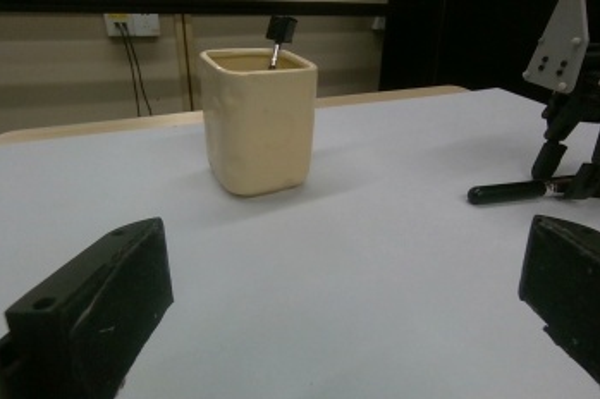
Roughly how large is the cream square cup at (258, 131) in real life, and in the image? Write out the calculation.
True size ~ 13.3 cm
Opposite edges: (258, 49), (258, 193)
Size in pixels = 193 - 49 = 144 px
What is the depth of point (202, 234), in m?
0.283
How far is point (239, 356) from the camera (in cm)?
19.9
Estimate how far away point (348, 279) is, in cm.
25.4
